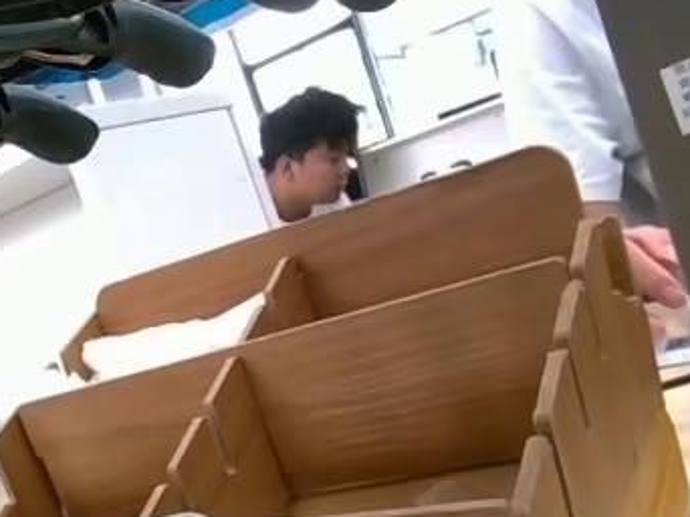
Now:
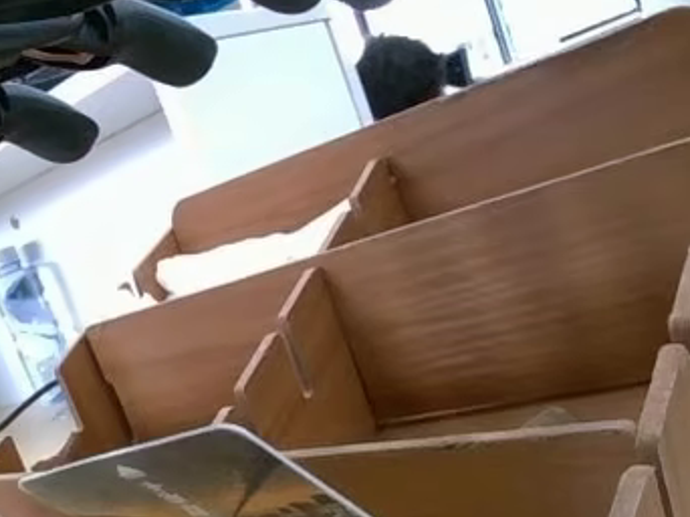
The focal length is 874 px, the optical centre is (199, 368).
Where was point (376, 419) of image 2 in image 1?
[289, 490]
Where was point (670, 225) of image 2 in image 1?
[538, 326]
